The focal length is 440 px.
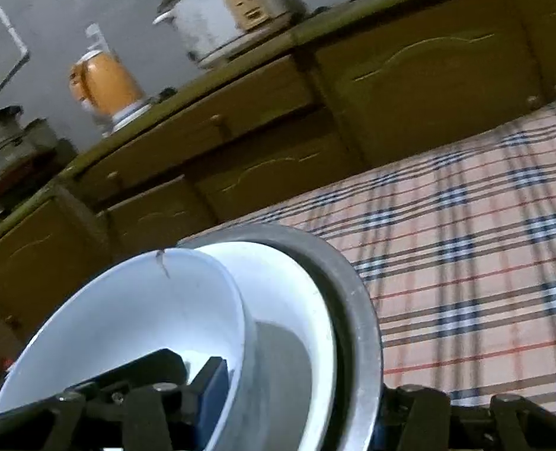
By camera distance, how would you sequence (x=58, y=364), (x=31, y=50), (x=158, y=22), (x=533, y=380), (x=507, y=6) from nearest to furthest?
(x=58, y=364), (x=533, y=380), (x=507, y=6), (x=158, y=22), (x=31, y=50)

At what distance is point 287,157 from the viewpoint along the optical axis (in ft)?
2.90

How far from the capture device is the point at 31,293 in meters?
1.14

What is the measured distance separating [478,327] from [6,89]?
200.0cm

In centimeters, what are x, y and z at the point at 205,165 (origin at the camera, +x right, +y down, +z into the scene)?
(-15.8, -13.3, 95.6)

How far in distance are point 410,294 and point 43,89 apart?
5.606 ft

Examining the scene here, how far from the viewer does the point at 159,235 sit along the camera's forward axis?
111.5cm

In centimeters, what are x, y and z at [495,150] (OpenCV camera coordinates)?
(28.6, -10.4, 53.0)

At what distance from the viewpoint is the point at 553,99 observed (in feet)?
2.04

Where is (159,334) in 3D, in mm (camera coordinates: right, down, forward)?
(-49, 44, 173)

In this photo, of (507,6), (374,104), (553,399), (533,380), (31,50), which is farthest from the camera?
(31,50)

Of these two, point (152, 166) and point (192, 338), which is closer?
point (192, 338)

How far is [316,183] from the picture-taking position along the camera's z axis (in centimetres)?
89.4

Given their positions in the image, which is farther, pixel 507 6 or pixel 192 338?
pixel 507 6

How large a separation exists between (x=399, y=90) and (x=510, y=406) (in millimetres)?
721

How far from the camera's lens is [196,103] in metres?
0.85

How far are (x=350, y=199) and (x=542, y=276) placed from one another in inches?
13.01

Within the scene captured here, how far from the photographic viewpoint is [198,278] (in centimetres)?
15.0

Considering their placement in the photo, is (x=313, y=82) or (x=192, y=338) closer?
(x=192, y=338)

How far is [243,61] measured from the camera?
2.583 feet

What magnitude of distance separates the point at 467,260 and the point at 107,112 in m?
0.97

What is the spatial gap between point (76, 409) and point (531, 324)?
1.097 ft

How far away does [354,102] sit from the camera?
766 mm
